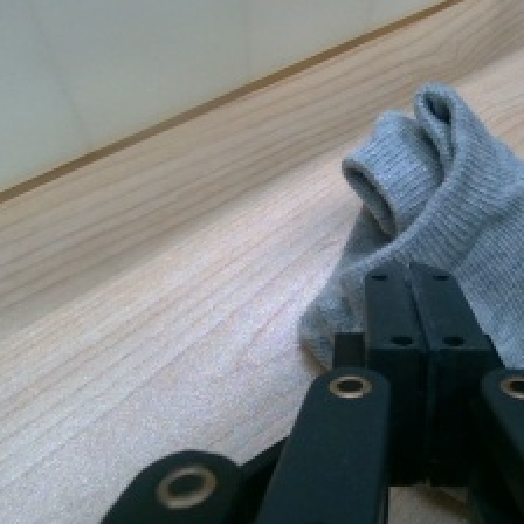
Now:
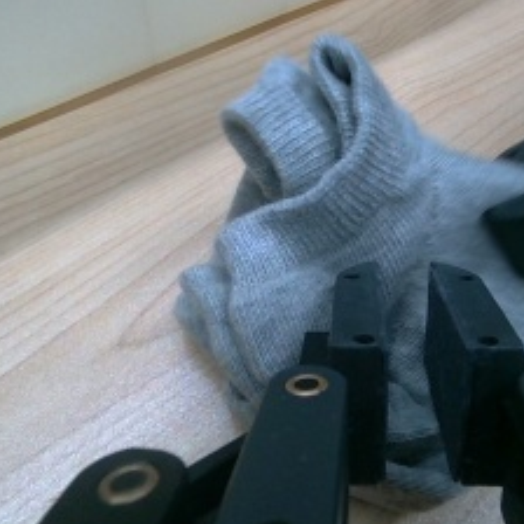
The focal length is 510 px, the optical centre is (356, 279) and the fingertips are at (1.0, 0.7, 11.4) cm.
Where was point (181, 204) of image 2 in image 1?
[282, 226]
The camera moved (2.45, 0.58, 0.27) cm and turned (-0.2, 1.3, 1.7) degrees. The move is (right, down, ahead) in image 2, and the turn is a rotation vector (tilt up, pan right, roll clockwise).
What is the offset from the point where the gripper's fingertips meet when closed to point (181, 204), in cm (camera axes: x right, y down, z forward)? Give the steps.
Same point in image 1: (282, 226)
Lens distortion: small
Corrected for the turn = (282, 226) rotated by (0.2, -1.3, -1.7) degrees = (269, 226)
Parallax in x = 269 − 181 = 88 px
Pixels from centre = 269 − 356 = -87 px
Depth = (focal length × move right − pixels from centre × move ahead) ÷ parallax = (510 × 2.45 − (-87) × 0.27) ÷ 88 = (1249.5 − (-23.49)) ÷ 88 = 1272.99 ÷ 88 = 14.5 cm
Right of the camera = (x − centre x) × depth ÷ focal length = (181 − 356) × 14.5 ÷ 510 = -5.0 cm
Down from the camera = (y − centre y) × depth ÷ focal length = (204 − 279) × 14.5 ÷ 510 = -2.1 cm
Offset = (right, down, depth) − fingertips = (-5.0, -2.1, 14.5) − (1.0, 0.7, 11.4) = (-6.0, -2.8, 3.1) cm
Is that point where the fingertips would close? no
